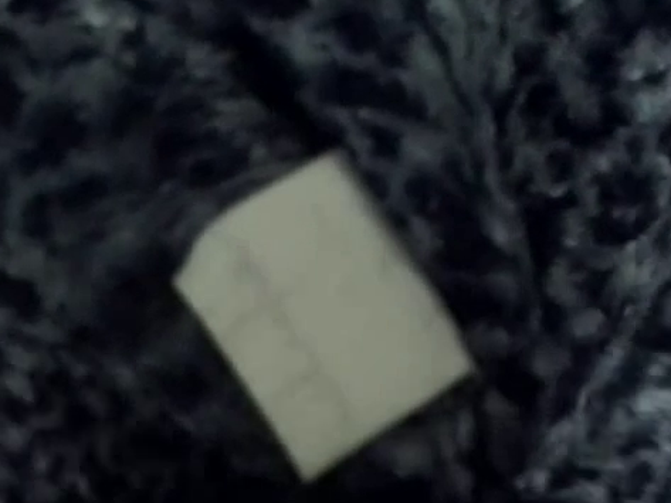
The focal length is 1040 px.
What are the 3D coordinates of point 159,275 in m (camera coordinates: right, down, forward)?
(-0.025, 0.003, 0.146)

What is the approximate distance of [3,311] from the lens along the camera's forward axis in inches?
5.85

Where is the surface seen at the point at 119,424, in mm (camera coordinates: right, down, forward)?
(-32, 26, 152)

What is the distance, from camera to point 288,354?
14.5cm

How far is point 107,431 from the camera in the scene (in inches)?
6.01

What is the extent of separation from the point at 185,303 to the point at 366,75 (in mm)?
42

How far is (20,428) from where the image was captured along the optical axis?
15.3 cm

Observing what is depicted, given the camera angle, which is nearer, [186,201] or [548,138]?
[186,201]

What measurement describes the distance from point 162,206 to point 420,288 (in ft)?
0.126

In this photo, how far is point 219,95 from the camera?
14.9 cm

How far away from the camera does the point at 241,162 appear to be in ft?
0.485

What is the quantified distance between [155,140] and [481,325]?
0.175 ft

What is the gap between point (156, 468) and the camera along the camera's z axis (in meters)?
0.151

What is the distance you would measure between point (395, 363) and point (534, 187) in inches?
1.78

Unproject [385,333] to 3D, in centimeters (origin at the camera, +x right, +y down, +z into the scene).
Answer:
(0.7, 1.2, 14.7)

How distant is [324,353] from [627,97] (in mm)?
68

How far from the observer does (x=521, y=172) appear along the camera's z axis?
6.90 inches

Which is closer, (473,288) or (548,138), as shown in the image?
(473,288)

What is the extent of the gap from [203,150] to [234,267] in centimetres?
1.7

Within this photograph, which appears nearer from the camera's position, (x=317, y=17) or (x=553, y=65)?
(x=317, y=17)

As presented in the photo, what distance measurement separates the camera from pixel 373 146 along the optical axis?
0.496ft
